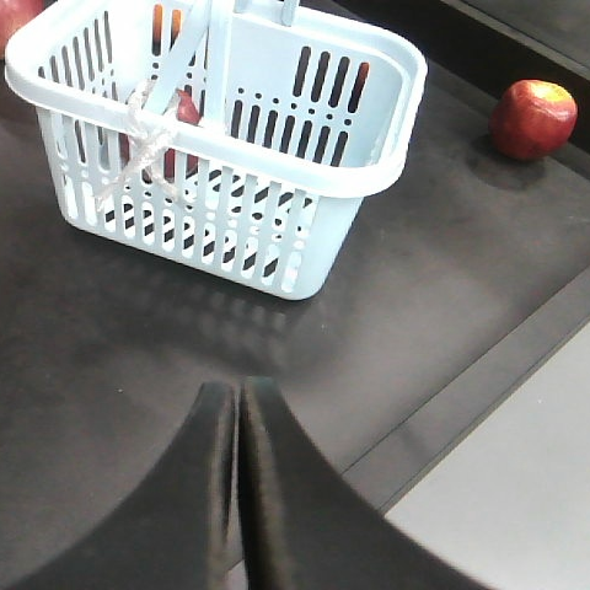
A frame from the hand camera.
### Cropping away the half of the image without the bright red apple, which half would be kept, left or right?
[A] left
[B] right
B

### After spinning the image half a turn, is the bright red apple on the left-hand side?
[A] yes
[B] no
A

